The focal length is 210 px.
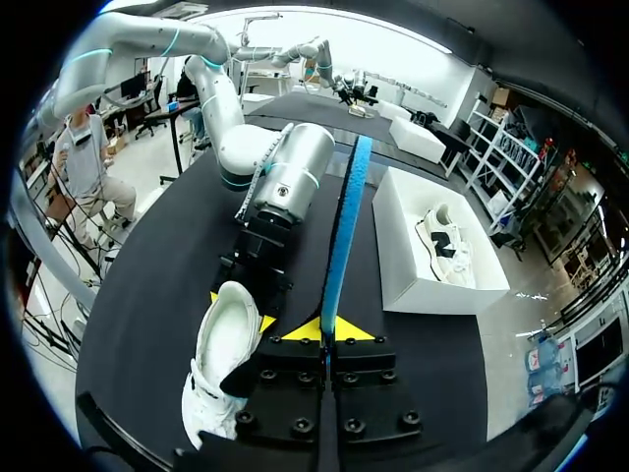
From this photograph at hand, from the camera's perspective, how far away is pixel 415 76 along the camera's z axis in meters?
2.90

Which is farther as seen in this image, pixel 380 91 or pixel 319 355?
pixel 380 91

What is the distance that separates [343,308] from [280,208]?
229 millimetres

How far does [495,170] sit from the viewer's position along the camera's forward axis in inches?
101.74

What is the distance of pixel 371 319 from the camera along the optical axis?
15.64 inches

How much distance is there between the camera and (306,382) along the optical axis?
65 mm

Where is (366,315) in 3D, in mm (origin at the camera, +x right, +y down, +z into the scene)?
(75, 150, 401)

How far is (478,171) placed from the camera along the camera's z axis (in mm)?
2981

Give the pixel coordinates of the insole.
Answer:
(346, 226)

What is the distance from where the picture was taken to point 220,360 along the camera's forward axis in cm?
24.8

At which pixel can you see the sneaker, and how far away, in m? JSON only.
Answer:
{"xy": [221, 344], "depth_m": 0.267}

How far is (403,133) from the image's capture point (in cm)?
111.5

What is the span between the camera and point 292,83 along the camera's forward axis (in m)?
3.12

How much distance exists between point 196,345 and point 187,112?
2.77 metres

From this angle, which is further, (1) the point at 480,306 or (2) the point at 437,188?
(2) the point at 437,188

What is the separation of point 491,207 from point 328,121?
292.1 cm

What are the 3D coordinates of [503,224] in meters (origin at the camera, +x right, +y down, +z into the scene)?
(2.599, -0.258, 2.264)

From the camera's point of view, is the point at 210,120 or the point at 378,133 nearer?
the point at 210,120

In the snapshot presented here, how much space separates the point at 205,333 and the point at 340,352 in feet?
0.89
